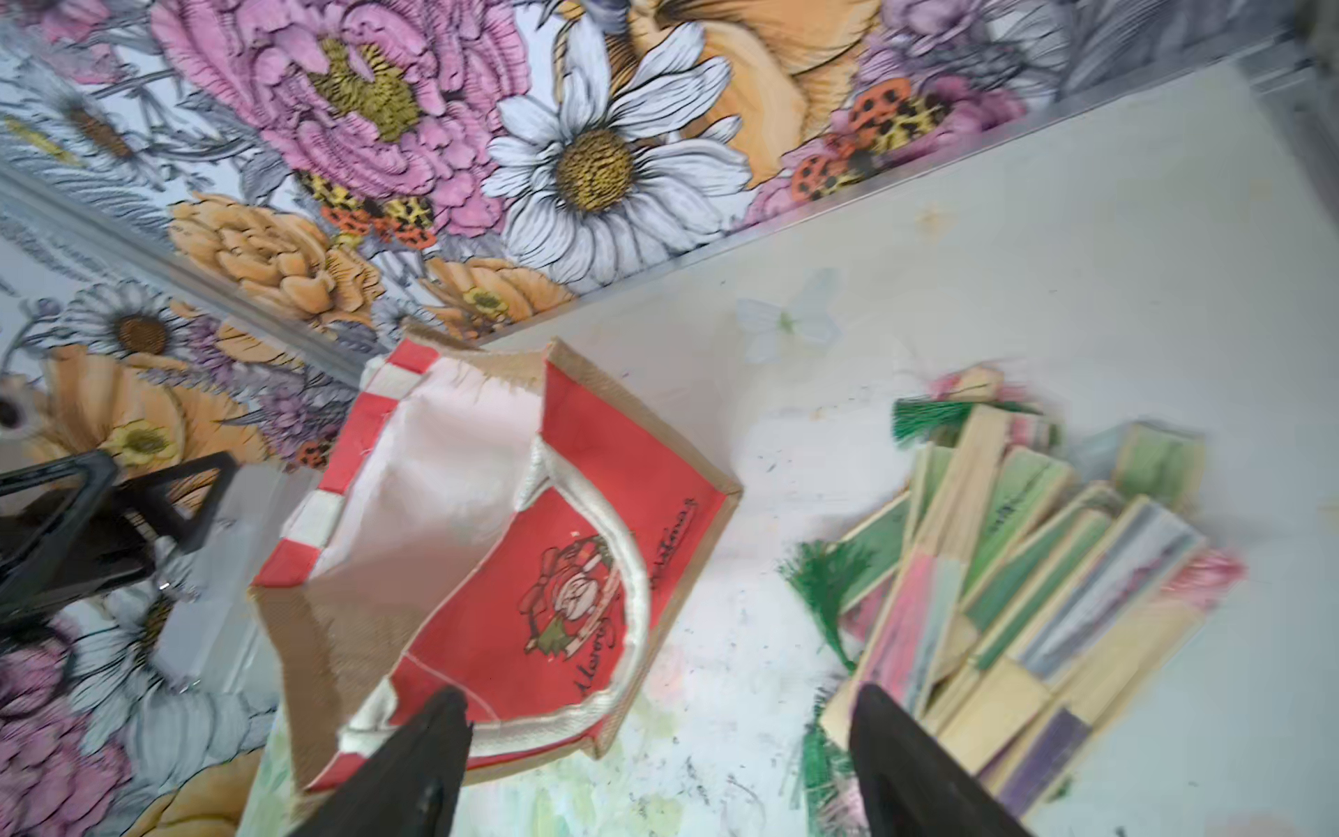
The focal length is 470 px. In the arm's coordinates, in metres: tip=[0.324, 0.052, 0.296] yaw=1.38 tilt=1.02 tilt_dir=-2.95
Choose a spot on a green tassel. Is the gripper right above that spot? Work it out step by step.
Green tassel: at (825, 570)
Spot straight below the gripper: (879, 689)
Gap right in the picture ≈ -0.024 m
Gap up in the picture ≈ 0.074 m
Picture right, in the arm's axes = (cos(yaw), sin(yaw)) = (cos(1.38), sin(1.38)) = (0.190, 0.982)
Picture up, in the arm's axes = (-sin(yaw), cos(yaw)) = (-0.982, 0.190)
Move = gap right × picture right + gap up × picture up = -0.024 × (0.190, 0.982) + 0.074 × (-0.982, 0.190) = (-0.077, -0.010) m
Goal = tip + move = (0.324, 0.052) + (-0.077, -0.010) = (0.247, 0.042) m
Length of the move = √((-0.077)² + (-0.010)²) = 0.078 m
Lined up (within 0.02 m)? 0.078 ≥ 0.02, so no
